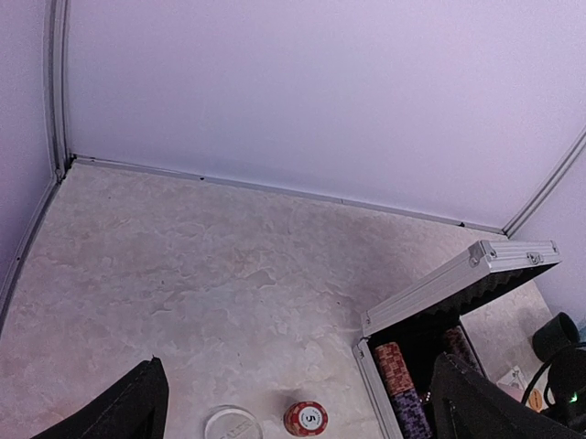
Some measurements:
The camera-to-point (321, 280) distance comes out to four hundred eighty-two millimetres.
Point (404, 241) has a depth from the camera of six hundred twenty-seven millimetres.
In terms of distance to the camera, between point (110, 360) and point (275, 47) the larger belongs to point (275, 47).
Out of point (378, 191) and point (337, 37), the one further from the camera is point (378, 191).
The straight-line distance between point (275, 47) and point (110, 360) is four hundred sixty-four millimetres.
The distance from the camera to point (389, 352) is three hundred seventy-seven millimetres.
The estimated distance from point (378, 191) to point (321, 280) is two hundred eighty-eight millimetres.
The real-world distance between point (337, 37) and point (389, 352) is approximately four hundred forty-nine millimetres.
